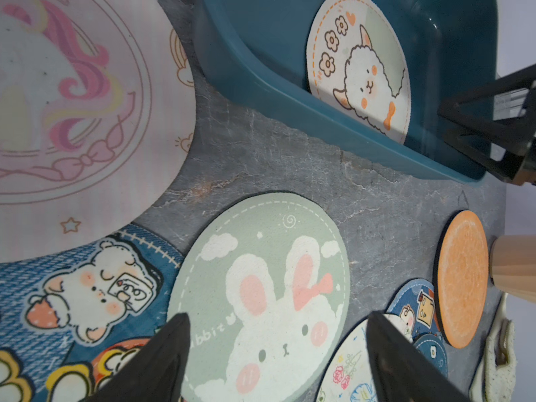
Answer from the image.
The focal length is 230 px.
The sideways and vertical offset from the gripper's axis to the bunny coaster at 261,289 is 0.8 cm to the left and 6.2 cm down.
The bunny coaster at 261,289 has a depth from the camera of 19.0 cm.
